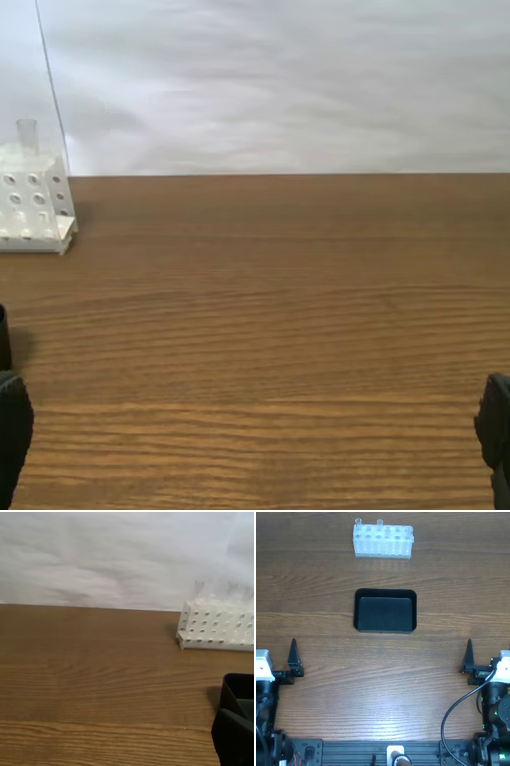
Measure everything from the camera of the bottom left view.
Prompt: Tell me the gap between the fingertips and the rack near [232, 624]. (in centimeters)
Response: 42.9

